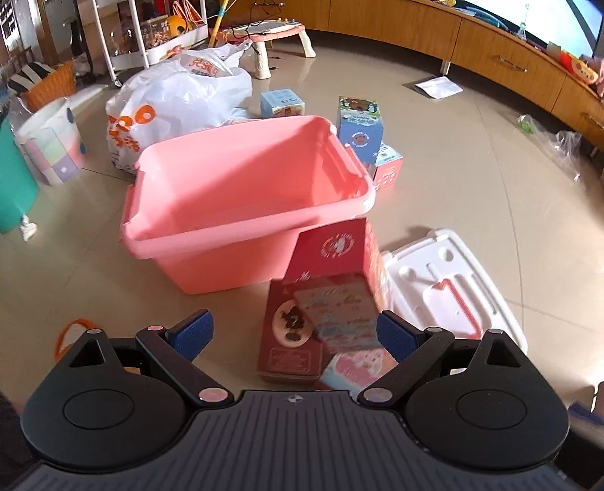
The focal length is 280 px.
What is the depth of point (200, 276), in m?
0.339
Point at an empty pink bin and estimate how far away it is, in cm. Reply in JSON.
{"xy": [245, 196], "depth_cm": 44.4}
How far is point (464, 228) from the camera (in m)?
0.471
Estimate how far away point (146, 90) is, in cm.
38.3
